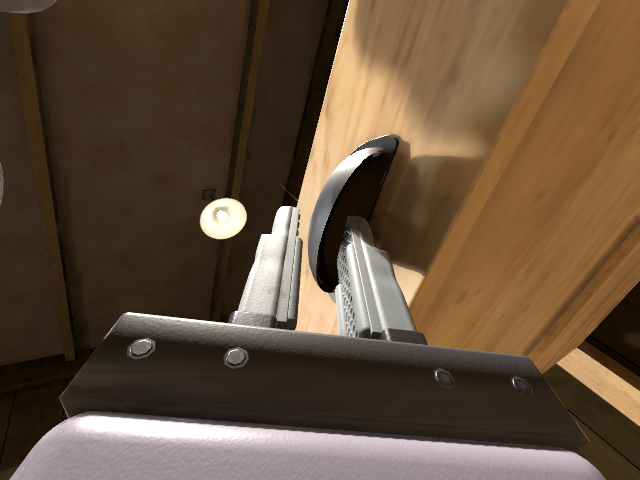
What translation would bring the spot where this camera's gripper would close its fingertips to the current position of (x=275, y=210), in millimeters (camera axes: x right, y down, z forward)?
(-330, -217, 2054)

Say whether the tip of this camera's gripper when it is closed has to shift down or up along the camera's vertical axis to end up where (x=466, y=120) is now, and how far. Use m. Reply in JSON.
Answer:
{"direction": "up", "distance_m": 0.045}

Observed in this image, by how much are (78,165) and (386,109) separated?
181.9 cm

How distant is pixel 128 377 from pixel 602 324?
1.082 metres

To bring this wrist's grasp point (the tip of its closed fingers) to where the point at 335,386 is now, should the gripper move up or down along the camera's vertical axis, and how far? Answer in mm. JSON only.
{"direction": "down", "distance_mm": 30}

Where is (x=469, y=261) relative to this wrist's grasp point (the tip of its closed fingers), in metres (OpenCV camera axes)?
(0.082, 0.014, 0.009)

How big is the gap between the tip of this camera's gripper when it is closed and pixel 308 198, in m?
0.065

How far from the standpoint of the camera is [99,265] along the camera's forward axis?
1762 mm

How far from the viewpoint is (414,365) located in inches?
2.52

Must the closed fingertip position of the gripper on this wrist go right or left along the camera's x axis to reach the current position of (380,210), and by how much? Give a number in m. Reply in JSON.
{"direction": "right", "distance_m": 0.032}

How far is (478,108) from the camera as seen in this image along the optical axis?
0.371 ft

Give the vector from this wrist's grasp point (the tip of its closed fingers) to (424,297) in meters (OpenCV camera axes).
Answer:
(0.052, 0.031, -0.007)

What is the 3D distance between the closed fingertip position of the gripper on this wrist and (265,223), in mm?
2112

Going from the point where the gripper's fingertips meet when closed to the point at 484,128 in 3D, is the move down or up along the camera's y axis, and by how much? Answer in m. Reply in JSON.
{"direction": "up", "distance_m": 0.039}

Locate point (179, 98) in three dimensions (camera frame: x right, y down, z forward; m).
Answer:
(-0.725, -0.731, 1.534)

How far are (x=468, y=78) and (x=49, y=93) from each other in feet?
5.852

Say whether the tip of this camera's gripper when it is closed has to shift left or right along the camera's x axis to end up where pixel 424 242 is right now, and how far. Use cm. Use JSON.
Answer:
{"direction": "right", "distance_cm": 4.8}

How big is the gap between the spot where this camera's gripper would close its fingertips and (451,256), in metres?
0.064

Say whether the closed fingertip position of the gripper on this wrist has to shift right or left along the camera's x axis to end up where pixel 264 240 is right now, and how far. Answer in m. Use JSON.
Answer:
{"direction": "left", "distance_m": 0.021}

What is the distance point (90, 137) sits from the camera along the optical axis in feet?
4.692
